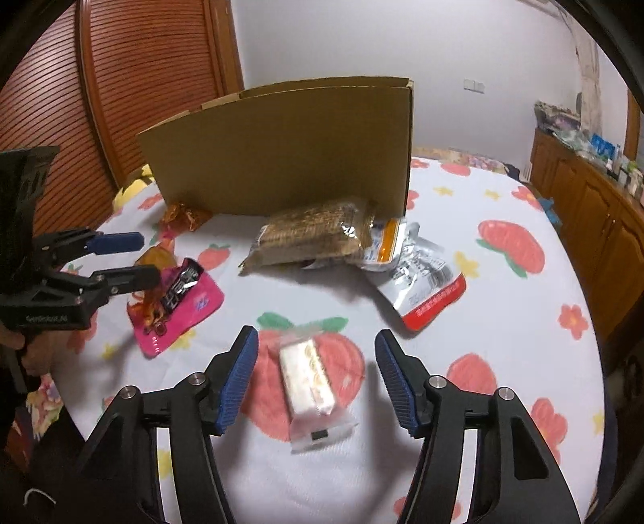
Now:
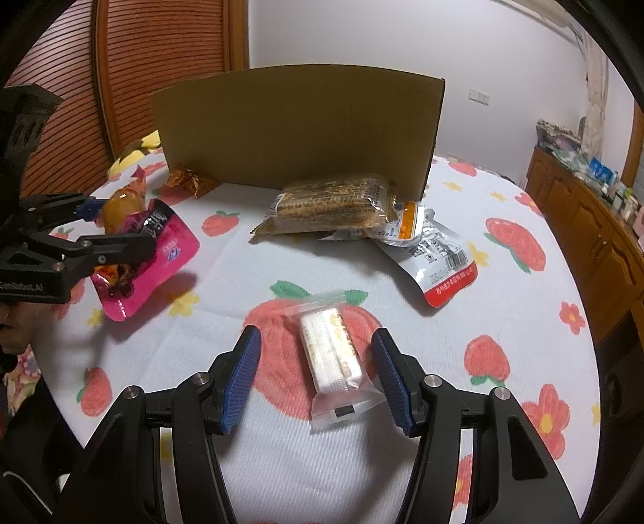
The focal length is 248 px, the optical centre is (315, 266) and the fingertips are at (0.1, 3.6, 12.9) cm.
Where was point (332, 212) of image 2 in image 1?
[310, 242]
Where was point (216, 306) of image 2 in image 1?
[210, 339]
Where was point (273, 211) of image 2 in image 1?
[256, 244]
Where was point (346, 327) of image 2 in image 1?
[322, 357]
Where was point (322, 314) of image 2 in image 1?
[298, 346]
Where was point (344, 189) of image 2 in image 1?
[320, 217]
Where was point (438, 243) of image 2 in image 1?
[419, 262]
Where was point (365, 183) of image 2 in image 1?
[340, 209]
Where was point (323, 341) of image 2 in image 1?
[298, 372]
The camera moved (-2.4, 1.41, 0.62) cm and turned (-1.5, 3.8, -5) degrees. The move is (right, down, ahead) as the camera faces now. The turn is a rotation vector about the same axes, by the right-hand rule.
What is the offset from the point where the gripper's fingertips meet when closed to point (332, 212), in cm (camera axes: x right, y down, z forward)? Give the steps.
Same point in image 1: (310, 242)
Lens distortion: small
With the camera's turn undone = (310, 242) rotated by (1.5, -3.8, 5) degrees = (296, 234)
Disparity in x = 296 - 332 = -36 px
Pixels from centre = 296 - 315 = -19 px
Depth = (focal length * move right - pixels from centre * move ahead) / disparity = (248 * (-2.4) - (-19) * 0.62) / (-36) = (-595.2 - (-11.78)) / (-36) = -583.42 / (-36) = 16.2 cm
Right of the camera = (x - centre x) * depth / focal length = (332 - 315) * 16.2 / 248 = 1.1 cm
Down from the camera = (y - centre y) * depth / focal length = (212 - 266) * 16.2 / 248 = -3.5 cm
Offset = (right, down, depth) - fingertips = (1.1, -3.5, 16.2) - (0.1, 3.6, 12.9) = (1.0, -7.1, 3.3) cm
Would closing now pinch that exact spot? no
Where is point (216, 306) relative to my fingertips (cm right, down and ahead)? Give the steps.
Same point in image 1: (210, 339)
Lens distortion: too large to triangulate
Depth by eye ≈ 14.0 cm
Right of the camera ≈ -5.9 cm
Down from the camera ≈ 2.4 cm
Offset = (right, down, depth) - fingertips = (-5.9, 2.4, 14.0) - (0.1, 3.6, 12.9) = (-6.0, -1.2, 1.1) cm
Would closing now pinch that exact spot? no
